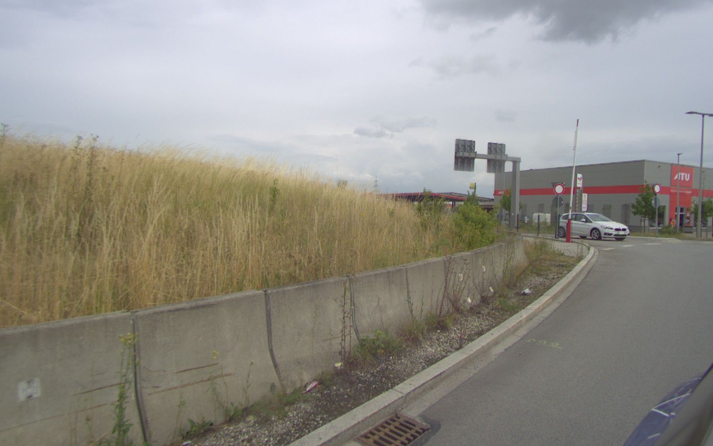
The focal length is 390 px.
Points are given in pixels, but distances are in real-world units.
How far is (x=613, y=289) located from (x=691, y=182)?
62.1m

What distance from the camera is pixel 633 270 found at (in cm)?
933

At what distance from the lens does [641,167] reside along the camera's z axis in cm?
5040

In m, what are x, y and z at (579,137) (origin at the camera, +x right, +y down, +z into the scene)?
(10.94, -4.05, 19.37)

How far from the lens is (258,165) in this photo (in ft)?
31.0

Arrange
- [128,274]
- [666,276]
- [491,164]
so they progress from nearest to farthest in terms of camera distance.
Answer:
[128,274] → [666,276] → [491,164]

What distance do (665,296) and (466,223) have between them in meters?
3.61

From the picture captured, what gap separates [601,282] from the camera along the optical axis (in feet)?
26.2

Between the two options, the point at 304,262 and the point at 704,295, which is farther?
the point at 704,295

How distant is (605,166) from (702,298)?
56487 millimetres

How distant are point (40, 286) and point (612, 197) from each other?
206 ft

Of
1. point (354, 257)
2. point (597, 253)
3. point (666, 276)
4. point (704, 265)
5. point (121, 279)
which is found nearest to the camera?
point (121, 279)

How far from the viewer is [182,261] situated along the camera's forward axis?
4281 millimetres

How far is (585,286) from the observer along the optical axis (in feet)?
25.1

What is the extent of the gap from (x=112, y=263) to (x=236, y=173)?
5604 mm

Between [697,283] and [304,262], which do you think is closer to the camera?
[304,262]

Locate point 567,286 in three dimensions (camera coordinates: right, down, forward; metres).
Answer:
(3.98, 1.16, 7.50)

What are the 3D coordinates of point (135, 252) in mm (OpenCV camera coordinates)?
(-2308, 295, 4056)

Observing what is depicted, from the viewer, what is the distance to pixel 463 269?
596 cm

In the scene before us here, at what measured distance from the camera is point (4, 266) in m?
3.03

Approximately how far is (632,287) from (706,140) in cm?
2604

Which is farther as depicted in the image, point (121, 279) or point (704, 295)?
point (704, 295)

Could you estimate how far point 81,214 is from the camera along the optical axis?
4812 millimetres
